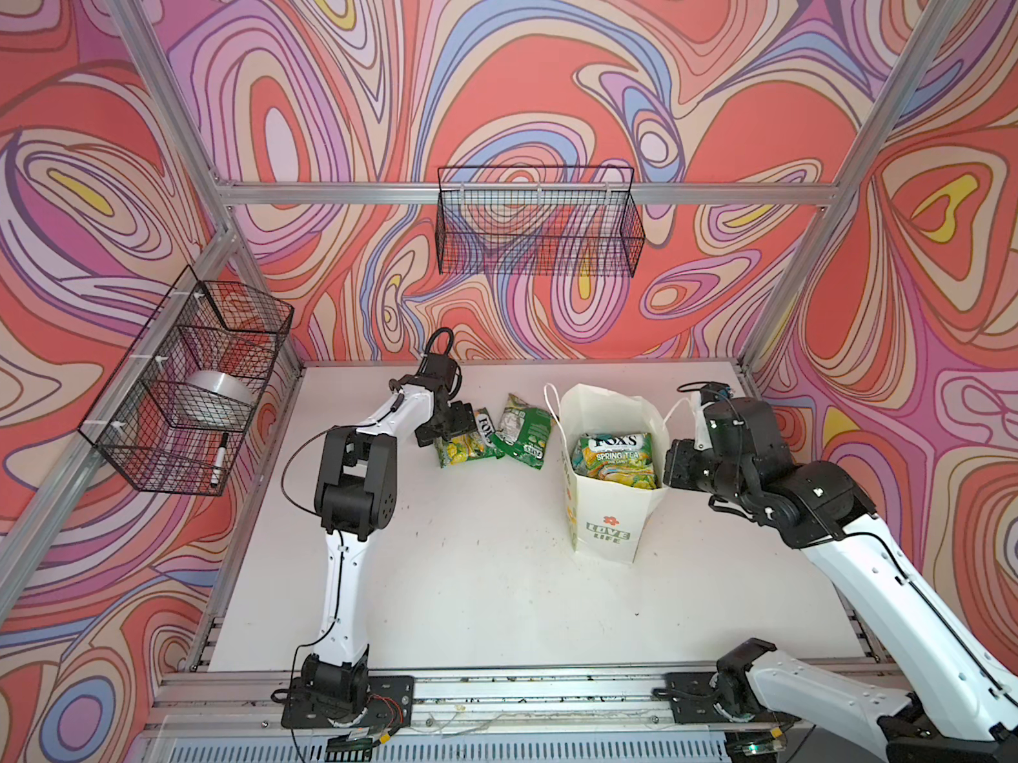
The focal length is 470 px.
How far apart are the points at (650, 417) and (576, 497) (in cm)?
19.1
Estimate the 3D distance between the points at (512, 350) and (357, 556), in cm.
76.2
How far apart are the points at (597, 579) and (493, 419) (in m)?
0.422
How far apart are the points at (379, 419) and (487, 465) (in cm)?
40.5
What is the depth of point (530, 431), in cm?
105.5
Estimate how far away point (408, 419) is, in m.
0.718
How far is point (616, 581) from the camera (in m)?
0.879
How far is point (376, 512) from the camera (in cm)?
60.5
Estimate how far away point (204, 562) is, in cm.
88.7
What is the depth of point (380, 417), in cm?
67.7
